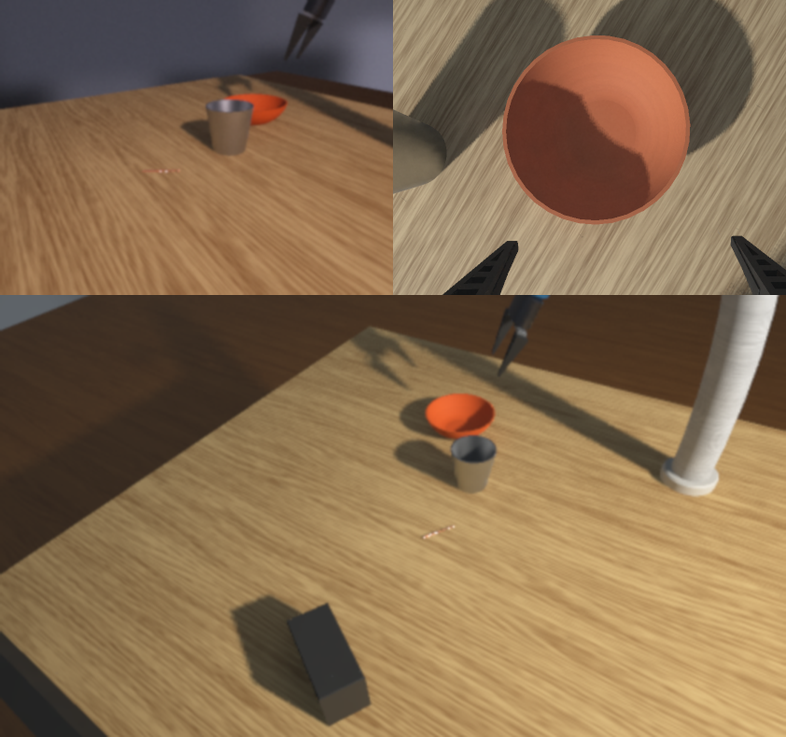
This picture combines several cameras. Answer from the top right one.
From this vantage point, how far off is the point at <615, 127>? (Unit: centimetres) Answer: approximately 30.4 cm
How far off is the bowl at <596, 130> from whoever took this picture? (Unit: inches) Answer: approximately 12.1 in
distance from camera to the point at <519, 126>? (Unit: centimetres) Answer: approximately 29.2 cm
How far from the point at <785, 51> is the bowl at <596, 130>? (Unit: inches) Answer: approximately 6.8 in
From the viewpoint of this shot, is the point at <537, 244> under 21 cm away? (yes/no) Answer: no
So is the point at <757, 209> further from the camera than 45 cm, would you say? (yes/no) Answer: no
